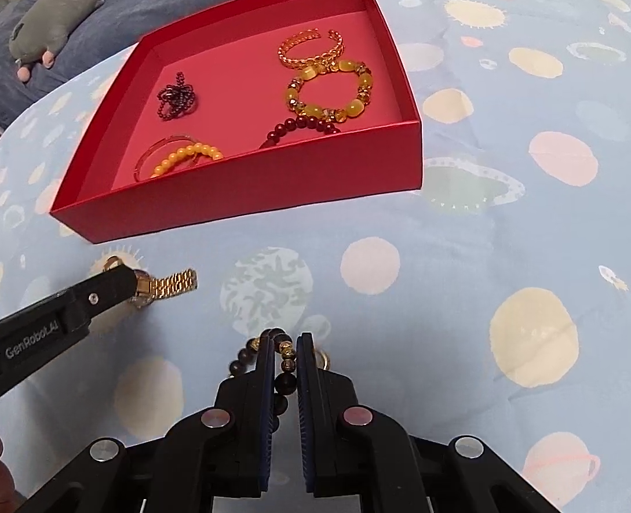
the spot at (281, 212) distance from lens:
20.7 cm.
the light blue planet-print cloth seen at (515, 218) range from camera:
16.9 cm.
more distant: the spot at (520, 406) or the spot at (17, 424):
The spot at (17, 424).
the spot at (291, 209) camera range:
20.7 cm.
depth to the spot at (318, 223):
19.8 cm.
